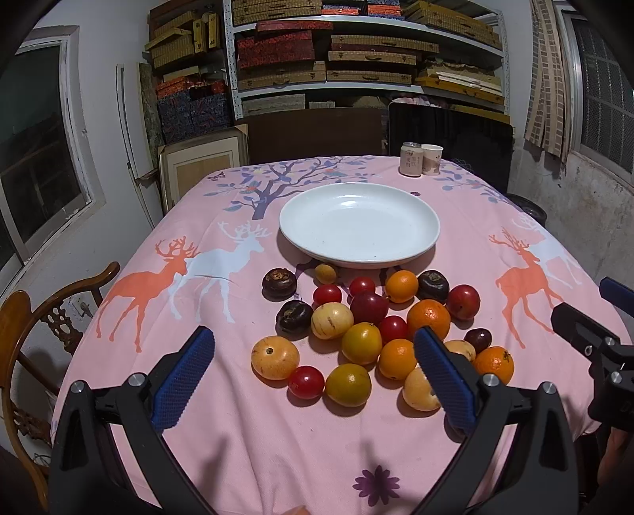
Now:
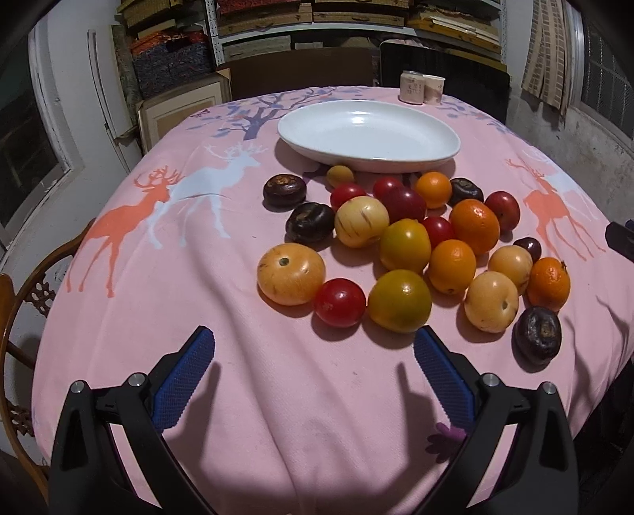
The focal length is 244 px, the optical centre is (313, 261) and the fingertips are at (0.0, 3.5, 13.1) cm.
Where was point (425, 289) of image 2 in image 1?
[368, 378]
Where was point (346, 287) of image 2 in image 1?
[310, 373]
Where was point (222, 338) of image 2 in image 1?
[225, 397]
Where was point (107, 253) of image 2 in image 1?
[134, 313]
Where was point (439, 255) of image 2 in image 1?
[386, 351]
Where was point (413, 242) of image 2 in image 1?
[365, 342]
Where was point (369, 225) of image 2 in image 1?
[333, 328]
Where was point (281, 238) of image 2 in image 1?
[273, 326]
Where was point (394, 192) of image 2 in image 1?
[362, 296]
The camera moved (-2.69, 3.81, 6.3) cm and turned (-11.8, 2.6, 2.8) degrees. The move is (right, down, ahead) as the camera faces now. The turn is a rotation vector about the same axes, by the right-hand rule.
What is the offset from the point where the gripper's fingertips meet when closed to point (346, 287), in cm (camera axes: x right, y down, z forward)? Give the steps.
Same point in image 1: (310, 373)
Lens distortion: small
Without the rotation = (310, 373) rotated by (11.8, -2.6, -2.8) degrees = (303, 317)
Parallax in x = 303 - 346 = -43 px
Pixels from centre = 303 - 313 = -10 px
Depth = (focal length × move right - pixels from centre × move ahead) / parallax = (244 × (-2.69) - (-10) × 6.3) / (-43) = (-656.36 - (-63)) / (-43) = -593.36 / (-43) = 13.8 cm
Right of the camera = (x - centre x) × depth / focal length = (346 - 313) × 13.8 / 244 = 1.9 cm
Down from the camera = (y - centre y) × depth / focal length = (287 - 261) × 13.8 / 244 = 1.5 cm
From the fingertips = (right, down, depth) - fingertips = (1.9, 1.5, 13.8) - (0.0, 3.5, 13.1) = (1.9, -2.0, 0.7) cm
Is that point where the fingertips would close? maybe
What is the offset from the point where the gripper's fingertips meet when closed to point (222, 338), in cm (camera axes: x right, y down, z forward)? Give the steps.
Same point in image 1: (225, 397)
Lens distortion: too large to triangulate
Estimated depth ≈ 13.9 cm
Right of the camera ≈ -5.6 cm
Down from the camera ≈ 4.8 cm
From the fingertips = (right, down, depth) - fingertips = (-5.6, 4.8, 13.9) - (0.0, 3.5, 13.1) = (-5.6, 1.3, 0.8) cm
Is that point where the fingertips would close? no
